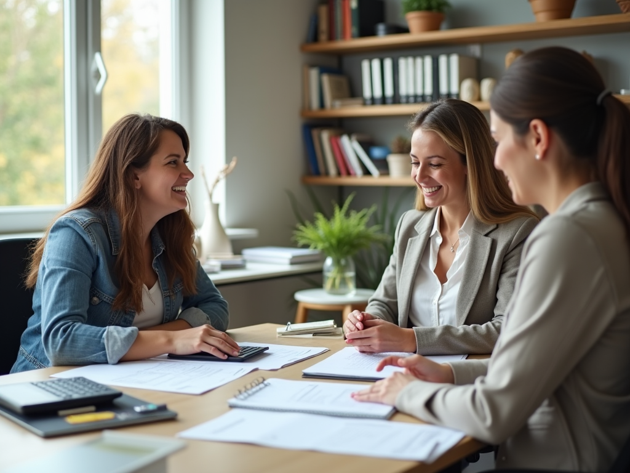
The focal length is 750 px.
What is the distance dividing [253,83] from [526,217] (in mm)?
2273

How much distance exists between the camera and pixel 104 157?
2.12 metres

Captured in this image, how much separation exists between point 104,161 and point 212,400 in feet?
3.12

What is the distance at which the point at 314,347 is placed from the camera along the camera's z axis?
1.91m

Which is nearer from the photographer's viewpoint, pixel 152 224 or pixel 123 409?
pixel 123 409

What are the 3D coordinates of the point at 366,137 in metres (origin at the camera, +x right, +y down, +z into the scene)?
(0.30, -0.57, 4.30)

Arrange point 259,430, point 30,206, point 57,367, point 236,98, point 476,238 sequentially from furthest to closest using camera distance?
point 236,98, point 30,206, point 476,238, point 57,367, point 259,430

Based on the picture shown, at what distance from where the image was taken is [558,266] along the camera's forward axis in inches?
45.7

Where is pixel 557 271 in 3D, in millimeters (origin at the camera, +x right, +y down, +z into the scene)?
(376, 55, 1160)

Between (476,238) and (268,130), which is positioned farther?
(268,130)

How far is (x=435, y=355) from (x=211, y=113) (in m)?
2.40

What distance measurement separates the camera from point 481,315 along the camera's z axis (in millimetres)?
2006

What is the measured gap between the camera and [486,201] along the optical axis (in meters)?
2.08

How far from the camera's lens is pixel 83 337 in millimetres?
1734

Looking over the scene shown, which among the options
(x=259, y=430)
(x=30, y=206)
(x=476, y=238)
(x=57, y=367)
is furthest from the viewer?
(x=30, y=206)

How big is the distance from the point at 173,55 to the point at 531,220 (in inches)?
96.2

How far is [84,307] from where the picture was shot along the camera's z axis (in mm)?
1840

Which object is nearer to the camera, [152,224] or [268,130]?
[152,224]

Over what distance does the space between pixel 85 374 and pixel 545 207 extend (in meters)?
1.02

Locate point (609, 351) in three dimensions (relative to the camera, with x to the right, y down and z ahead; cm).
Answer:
(48, 19, 121)

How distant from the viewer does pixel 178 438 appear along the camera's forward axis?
1219mm

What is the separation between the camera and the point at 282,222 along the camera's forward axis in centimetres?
423

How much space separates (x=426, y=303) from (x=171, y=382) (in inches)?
34.0
